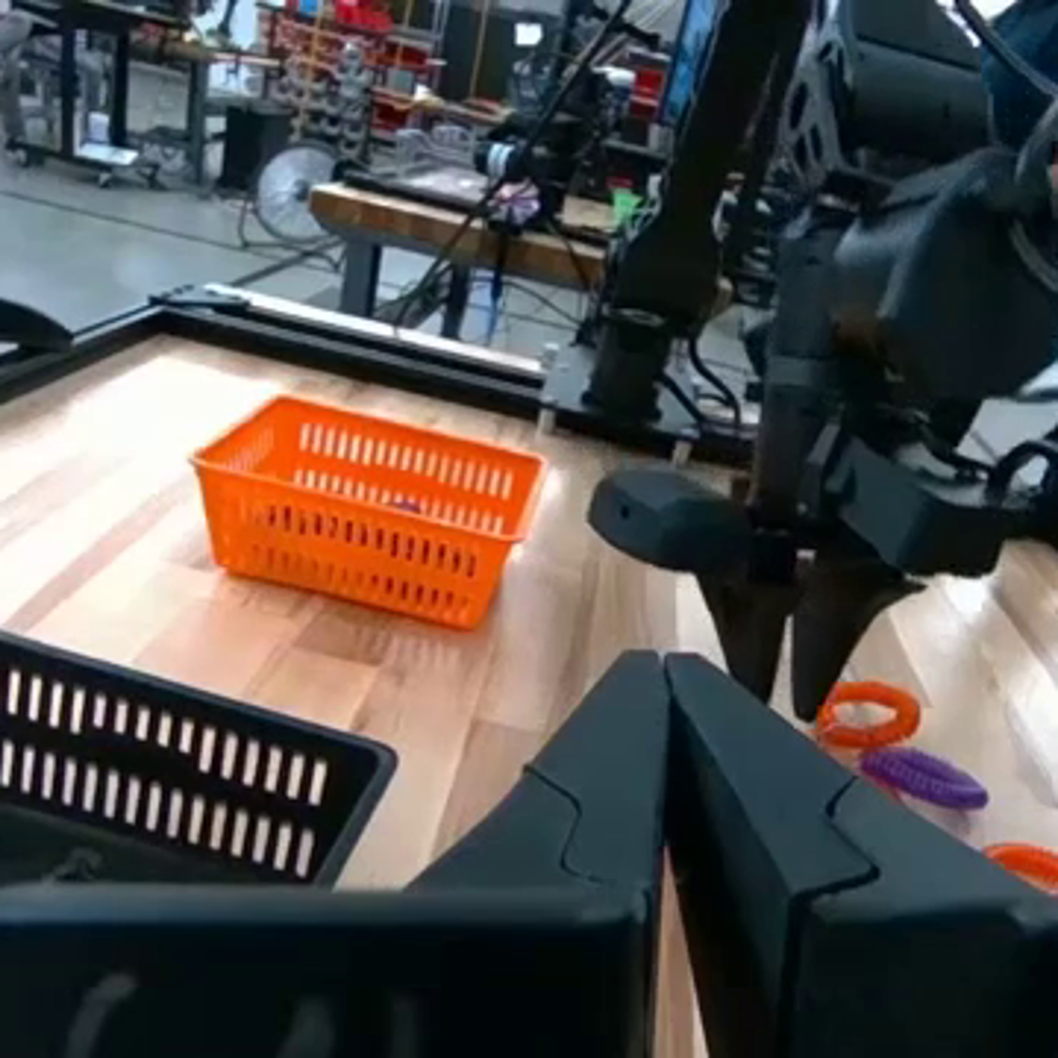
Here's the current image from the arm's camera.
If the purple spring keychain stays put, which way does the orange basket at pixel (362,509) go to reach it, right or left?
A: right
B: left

A

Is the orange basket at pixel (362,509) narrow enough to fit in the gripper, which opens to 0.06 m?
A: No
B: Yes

A

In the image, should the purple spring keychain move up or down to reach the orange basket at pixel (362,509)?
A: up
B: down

A

